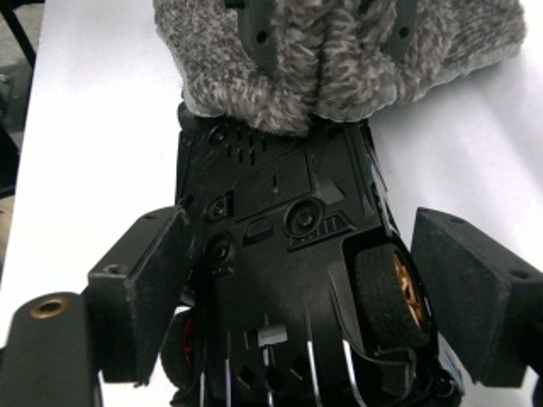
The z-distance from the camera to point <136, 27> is 21.1 centimeters.
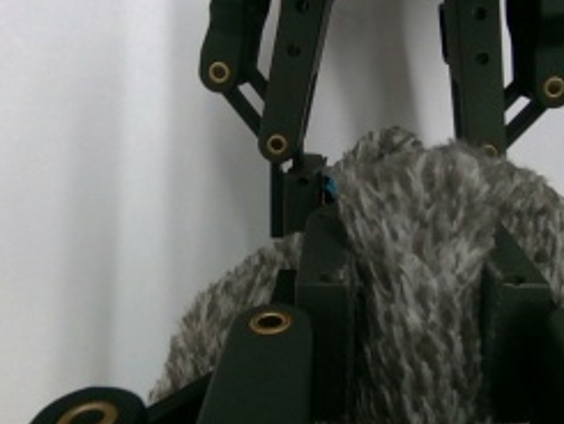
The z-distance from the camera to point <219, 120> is 21.1 centimeters.
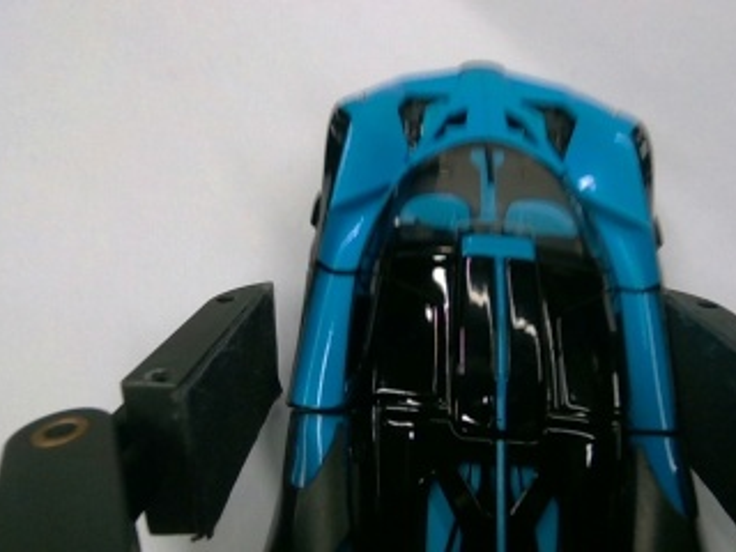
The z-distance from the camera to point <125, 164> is 13.8 centimeters.
